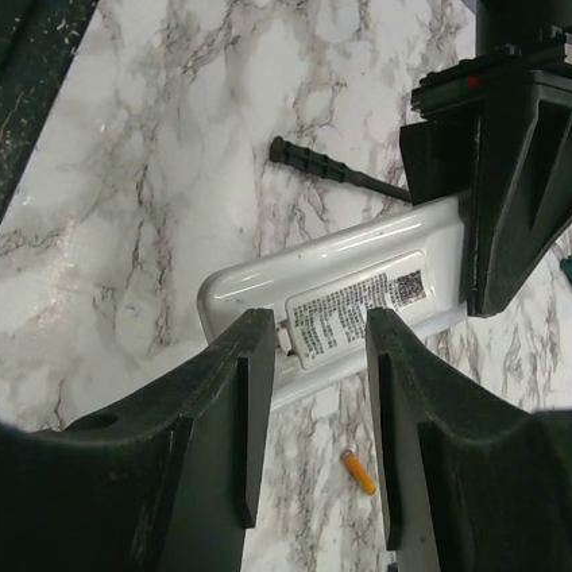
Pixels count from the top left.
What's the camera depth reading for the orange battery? Somewhere near 43.1 centimetres.
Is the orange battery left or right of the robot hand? right
